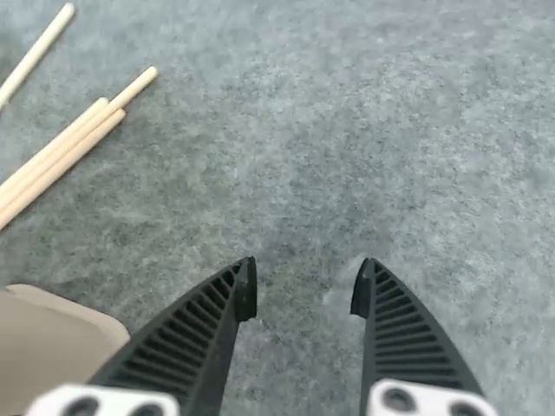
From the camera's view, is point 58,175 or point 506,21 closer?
point 58,175

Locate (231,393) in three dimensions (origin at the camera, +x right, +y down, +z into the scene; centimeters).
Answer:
(-1.8, 7.9, 16.5)

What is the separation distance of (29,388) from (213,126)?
0.144 metres

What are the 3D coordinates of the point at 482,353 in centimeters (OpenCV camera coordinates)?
(9.2, 6.6, 17.4)

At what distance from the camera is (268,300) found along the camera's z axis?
179 mm

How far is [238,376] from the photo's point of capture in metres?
0.167

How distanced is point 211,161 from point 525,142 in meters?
0.170

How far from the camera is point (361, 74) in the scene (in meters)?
0.228

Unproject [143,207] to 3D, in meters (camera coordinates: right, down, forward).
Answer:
(-0.064, 0.002, 0.193)

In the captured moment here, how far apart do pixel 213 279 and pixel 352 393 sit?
9.0cm

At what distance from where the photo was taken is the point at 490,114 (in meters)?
0.221

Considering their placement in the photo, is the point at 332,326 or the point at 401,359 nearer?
the point at 401,359

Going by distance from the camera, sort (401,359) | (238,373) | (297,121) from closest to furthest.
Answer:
1. (401,359)
2. (238,373)
3. (297,121)

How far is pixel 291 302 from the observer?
179mm

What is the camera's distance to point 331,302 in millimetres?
180

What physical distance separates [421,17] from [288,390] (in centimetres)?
22.6

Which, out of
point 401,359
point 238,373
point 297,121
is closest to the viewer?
point 401,359

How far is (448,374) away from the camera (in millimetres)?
85

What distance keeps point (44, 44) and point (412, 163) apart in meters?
0.214

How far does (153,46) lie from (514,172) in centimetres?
21.1

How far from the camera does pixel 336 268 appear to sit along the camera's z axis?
186 mm

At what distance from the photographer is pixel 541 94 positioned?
0.744 feet

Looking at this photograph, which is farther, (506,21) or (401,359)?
(506,21)
